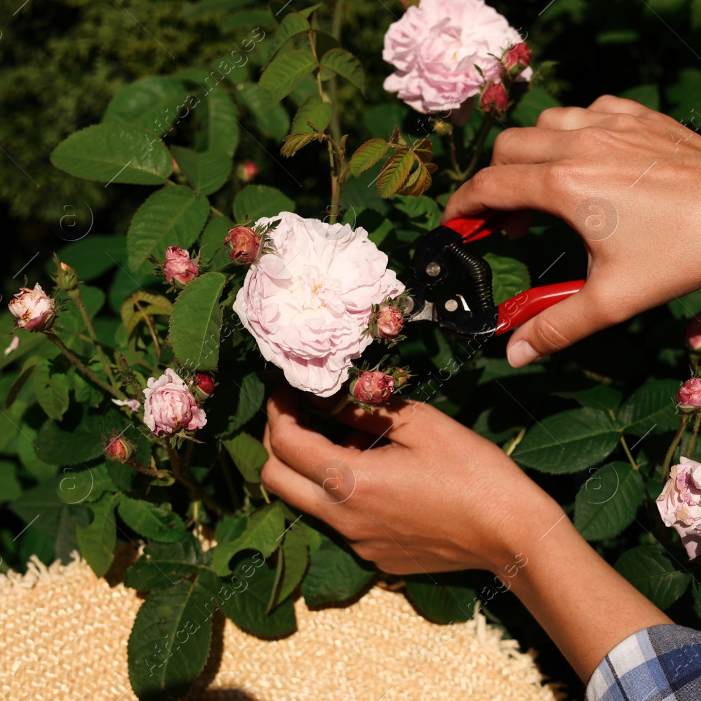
<question>The pink rose bloom located at column 314, row 299 — depth?</question>
<answer>36.3cm</answer>
<question>The red handle of pruner located at column 533, row 304 — depth?</question>
<answer>40.6cm</answer>
<question>The spot at column 558, row 441 — depth?</question>
<answer>43.6cm</answer>
<question>The pruning shears — depth?</question>
<answer>40.0cm</answer>
<question>The green leaf located at column 113, row 156 — depth?</question>
<answer>44.6cm</answer>
